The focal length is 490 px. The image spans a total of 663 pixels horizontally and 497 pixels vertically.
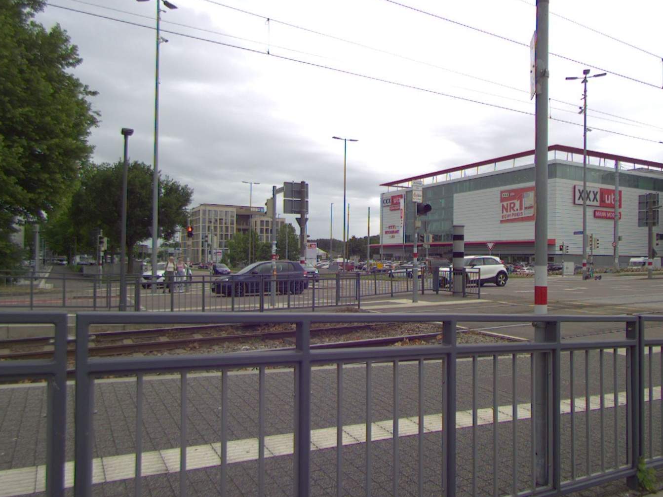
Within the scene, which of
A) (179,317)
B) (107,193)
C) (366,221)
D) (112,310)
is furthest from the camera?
(366,221)

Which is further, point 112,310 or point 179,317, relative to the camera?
point 112,310

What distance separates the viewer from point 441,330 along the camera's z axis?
9.17 m

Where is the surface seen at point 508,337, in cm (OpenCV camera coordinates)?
(312, 151, 852)

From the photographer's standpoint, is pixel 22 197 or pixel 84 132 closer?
pixel 22 197

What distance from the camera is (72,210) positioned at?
4499cm

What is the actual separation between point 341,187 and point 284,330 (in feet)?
116

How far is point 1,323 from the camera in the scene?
916 cm

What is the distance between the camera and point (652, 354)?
22.6 feet

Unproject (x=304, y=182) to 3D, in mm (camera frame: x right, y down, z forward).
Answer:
(-1648, -3940, 30504)

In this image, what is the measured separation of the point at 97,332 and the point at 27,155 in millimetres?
23940

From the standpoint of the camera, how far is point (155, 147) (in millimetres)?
23969

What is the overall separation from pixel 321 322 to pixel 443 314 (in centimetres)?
287

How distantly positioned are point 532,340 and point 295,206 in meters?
23.0

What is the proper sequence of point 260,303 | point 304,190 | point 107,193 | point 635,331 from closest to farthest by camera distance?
point 635,331, point 260,303, point 304,190, point 107,193

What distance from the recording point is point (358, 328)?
10010 millimetres

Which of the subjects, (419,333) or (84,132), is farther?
(84,132)

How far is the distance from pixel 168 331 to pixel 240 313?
2093 millimetres

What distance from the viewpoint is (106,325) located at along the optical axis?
32.6 ft

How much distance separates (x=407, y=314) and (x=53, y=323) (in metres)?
7.38

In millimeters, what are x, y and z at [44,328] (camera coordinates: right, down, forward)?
(-5538, 1488, 9470)

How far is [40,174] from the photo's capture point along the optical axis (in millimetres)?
25994

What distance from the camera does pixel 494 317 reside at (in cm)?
1074
